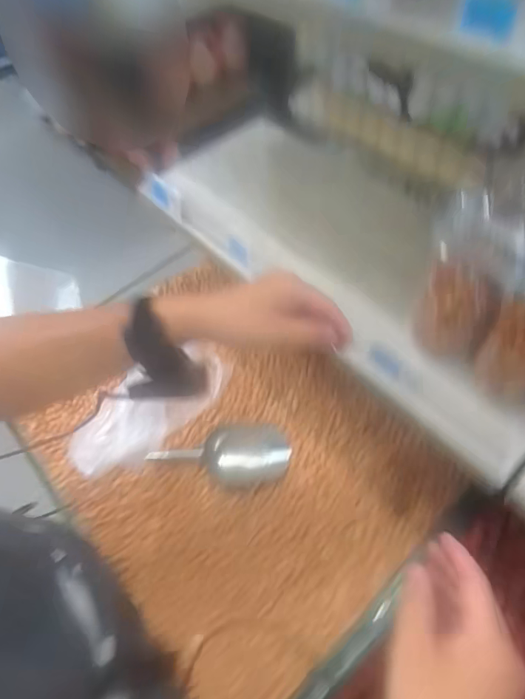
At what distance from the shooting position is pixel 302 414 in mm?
727

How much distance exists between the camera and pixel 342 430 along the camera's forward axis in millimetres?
707

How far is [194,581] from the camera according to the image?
63.3 centimetres

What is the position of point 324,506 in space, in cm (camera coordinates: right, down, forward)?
(9.4, 23.8, 65.1)

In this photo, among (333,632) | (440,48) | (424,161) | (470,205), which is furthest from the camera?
(424,161)

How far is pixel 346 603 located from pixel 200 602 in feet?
0.685

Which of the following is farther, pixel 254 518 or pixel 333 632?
pixel 254 518

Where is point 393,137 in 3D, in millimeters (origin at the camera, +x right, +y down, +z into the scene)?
(212, -343, 696)

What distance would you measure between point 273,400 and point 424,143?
0.476m

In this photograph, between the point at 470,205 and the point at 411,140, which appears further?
the point at 411,140

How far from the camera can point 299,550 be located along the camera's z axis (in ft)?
2.078

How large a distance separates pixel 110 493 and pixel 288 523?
285mm

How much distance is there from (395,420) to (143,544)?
44.1 centimetres

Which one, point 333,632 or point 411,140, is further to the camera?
point 411,140

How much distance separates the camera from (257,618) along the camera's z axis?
600 millimetres

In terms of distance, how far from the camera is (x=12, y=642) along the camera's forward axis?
0.861ft

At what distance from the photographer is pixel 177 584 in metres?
0.631

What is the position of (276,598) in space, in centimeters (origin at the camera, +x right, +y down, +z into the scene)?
(2.0, 35.2, 60.8)

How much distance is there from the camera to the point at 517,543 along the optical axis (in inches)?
22.79

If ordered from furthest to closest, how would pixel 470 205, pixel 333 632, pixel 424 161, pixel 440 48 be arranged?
1. pixel 424 161
2. pixel 333 632
3. pixel 470 205
4. pixel 440 48

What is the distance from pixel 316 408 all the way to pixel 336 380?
0.067 meters

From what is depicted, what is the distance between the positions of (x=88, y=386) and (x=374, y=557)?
46.4 centimetres

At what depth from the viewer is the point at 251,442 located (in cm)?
71.3
